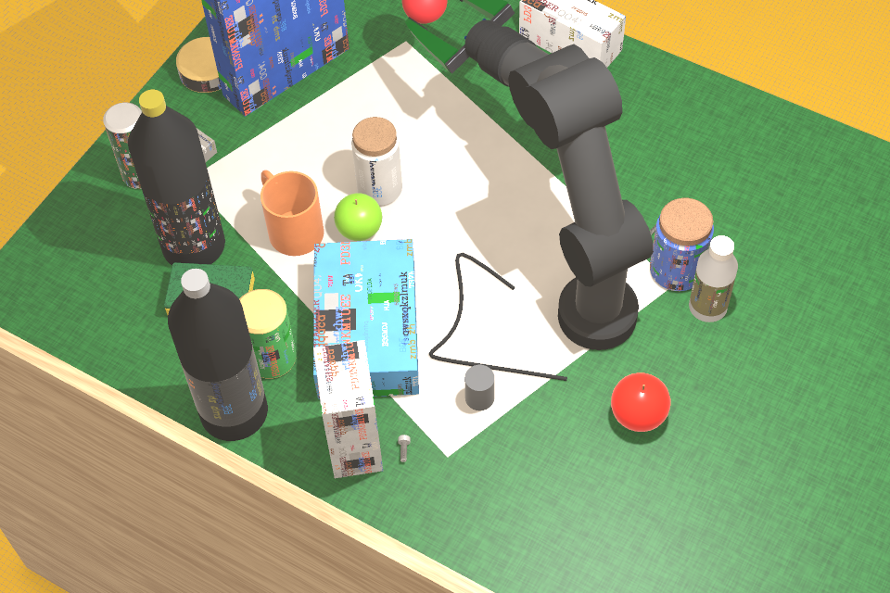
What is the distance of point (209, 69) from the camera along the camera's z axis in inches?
87.14

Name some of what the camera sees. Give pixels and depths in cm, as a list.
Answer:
- bolt (403, 446): 190.7 cm

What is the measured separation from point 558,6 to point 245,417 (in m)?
0.777

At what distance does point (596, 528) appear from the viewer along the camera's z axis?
1853mm

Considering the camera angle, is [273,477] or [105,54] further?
[105,54]

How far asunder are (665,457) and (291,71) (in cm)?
79.4

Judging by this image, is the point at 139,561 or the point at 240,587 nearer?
the point at 240,587

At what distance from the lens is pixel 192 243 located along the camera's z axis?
6.613 ft

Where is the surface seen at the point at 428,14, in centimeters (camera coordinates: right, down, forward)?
(-2.2, -38.4, 206.1)

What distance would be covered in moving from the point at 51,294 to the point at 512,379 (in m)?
0.637

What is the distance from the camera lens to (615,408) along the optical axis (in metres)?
1.892

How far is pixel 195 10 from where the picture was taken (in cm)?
327.2

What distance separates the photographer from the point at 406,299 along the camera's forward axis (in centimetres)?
195.9

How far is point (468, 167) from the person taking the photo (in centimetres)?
215.1

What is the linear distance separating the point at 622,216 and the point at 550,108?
0.186 m

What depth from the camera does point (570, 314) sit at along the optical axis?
1.976 metres

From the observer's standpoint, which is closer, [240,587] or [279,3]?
[240,587]

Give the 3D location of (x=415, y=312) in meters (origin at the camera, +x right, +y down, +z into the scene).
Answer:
(-0.038, 0.021, 1.991)
